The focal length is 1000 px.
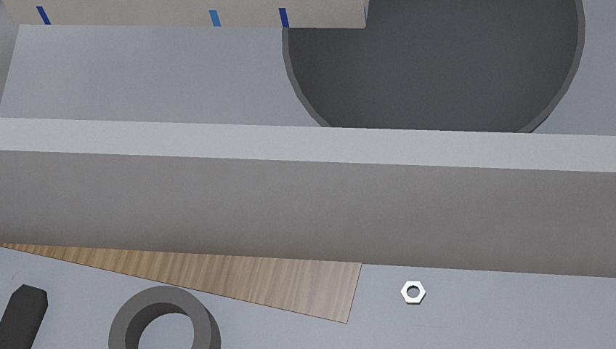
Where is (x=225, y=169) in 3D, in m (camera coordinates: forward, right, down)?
(0.375, -0.031, -0.002)

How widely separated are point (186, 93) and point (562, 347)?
22.3cm

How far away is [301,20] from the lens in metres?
0.442

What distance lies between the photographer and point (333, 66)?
0.489 m

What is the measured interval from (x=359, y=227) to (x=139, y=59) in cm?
17.5

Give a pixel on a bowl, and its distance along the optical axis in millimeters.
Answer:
[439,65], 493 millimeters

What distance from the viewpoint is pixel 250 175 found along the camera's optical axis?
37.8cm

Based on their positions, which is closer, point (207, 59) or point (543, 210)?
point (543, 210)

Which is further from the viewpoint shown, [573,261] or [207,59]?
[207,59]

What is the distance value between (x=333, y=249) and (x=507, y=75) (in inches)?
4.81

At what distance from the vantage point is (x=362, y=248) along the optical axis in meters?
0.445

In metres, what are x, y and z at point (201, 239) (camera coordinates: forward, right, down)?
(0.458, -0.049, 0.030)

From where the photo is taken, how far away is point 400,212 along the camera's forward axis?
398 mm

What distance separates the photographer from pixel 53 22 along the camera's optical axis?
1.530 ft

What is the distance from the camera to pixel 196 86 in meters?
0.514

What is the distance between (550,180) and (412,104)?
144 millimetres

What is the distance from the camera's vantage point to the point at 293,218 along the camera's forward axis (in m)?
0.418

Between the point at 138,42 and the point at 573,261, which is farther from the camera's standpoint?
the point at 138,42

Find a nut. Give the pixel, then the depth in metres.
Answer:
(411, 286), 0.455 metres
